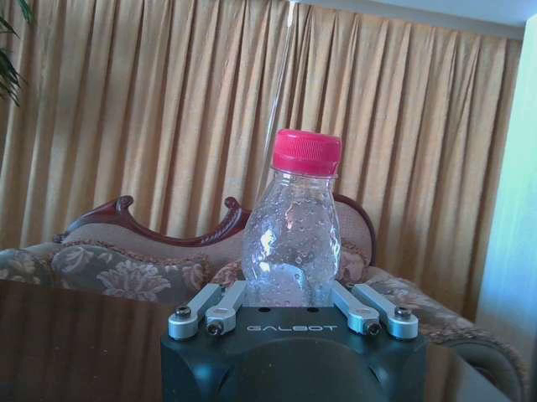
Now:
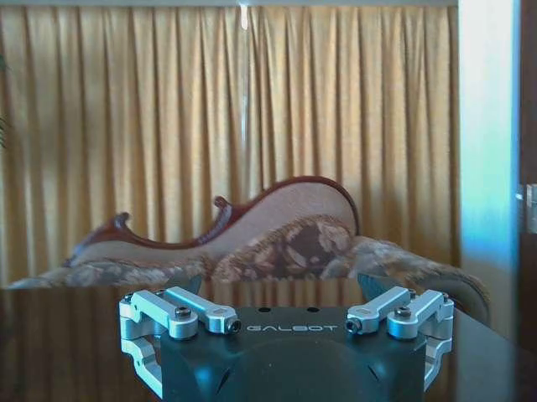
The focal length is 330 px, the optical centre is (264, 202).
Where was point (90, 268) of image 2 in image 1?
[80, 250]
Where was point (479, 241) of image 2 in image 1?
[502, 296]
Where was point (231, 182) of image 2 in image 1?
[246, 184]
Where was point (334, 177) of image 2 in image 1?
[354, 198]
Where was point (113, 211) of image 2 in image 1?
[118, 192]
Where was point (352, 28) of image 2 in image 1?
[402, 44]
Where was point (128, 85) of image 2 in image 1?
[158, 63]
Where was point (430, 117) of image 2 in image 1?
[467, 152]
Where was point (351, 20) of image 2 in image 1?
[402, 36]
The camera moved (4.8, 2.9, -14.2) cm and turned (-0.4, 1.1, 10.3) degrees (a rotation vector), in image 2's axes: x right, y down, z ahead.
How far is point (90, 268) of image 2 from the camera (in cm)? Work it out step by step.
In image 1: (80, 250)
Lens distortion: small
Corrected for the turn = (80, 250) rotated by (0.4, -1.1, -10.3) degrees = (83, 281)
Shift in y = 281 - 268 = 13 px
Pixels from centre = 281 - 202 = 79 px
Depth = (focal length * move down - pixels from centre * move ahead) / shift = (330 * 2.9 - 79 * (-14.2)) / 13 = (957 - (-1121.8)) / 13 = 2078.8 / 13 = 159.9 cm
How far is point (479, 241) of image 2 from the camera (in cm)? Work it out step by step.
In image 1: (502, 296)
Lens distortion: small
Corrected for the turn = (502, 296) rotated by (0.4, -1.1, -10.3) degrees = (505, 249)
Shift in x = 505 - 479 = 26 px
Pixels from centre = 505 - 264 = 241 px
Depth = (focal length * move right - pixels from centre * move ahead) / shift = (330 * 4.8 - 241 * (-14.2)) / 26 = (1584 - (-3422.2)) / 26 = 5006.2 / 26 = 192.5 cm
